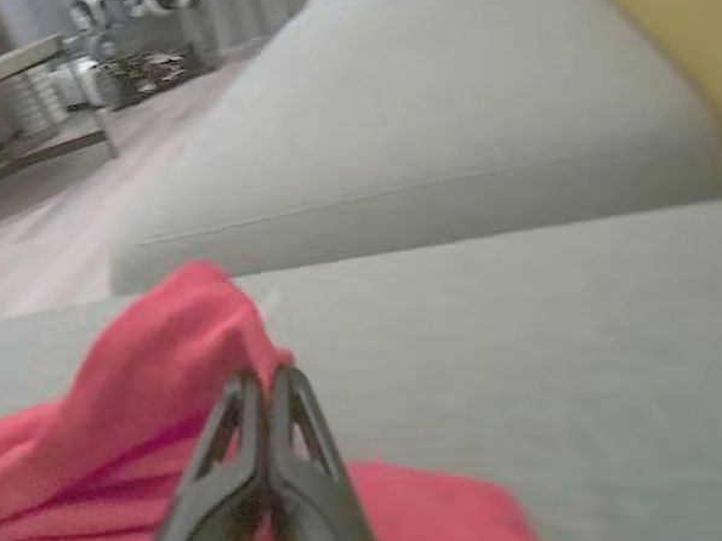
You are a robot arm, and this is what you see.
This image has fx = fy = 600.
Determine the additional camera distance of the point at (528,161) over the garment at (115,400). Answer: ~36.5 cm
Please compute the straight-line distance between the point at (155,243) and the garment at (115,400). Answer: ~46.3 cm
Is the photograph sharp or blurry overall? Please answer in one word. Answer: Blurry
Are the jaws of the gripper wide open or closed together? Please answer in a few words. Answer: Closed together
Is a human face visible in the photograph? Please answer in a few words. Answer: No, none is visible
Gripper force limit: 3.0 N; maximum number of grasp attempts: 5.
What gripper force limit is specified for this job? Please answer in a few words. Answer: 3.0 N
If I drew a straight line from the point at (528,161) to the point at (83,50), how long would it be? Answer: ~349.0 cm
